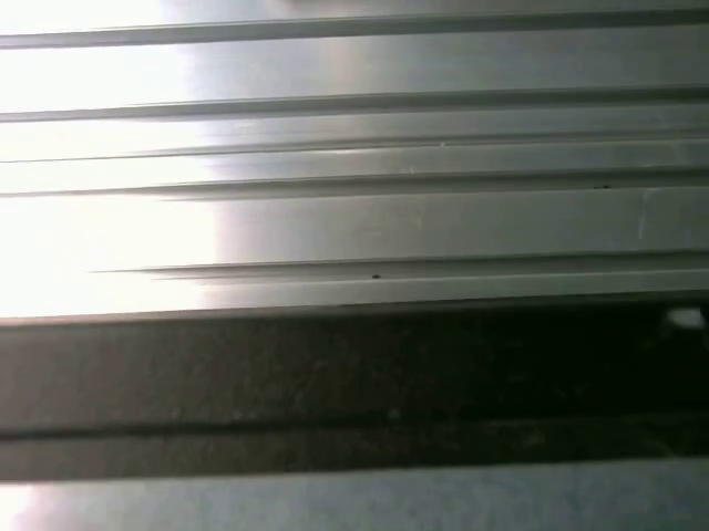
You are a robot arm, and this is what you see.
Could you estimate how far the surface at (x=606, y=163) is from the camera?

8.4 in

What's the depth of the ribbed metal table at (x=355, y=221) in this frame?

8.5 in

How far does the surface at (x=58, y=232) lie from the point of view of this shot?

8.5 in

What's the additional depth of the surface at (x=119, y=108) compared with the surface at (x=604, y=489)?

1.5 in

